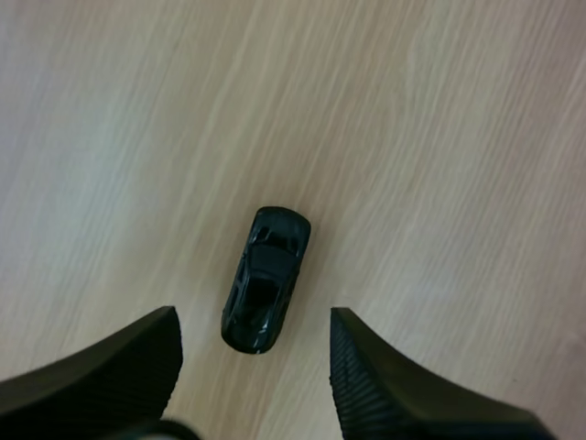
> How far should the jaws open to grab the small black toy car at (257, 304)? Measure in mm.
26 mm
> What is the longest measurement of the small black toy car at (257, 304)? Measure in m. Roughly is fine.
0.07 m
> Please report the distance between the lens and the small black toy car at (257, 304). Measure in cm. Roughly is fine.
16 cm
